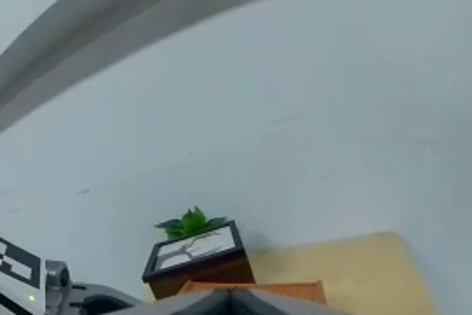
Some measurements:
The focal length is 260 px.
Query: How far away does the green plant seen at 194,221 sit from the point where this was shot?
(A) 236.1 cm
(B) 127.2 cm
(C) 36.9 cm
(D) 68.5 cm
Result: D
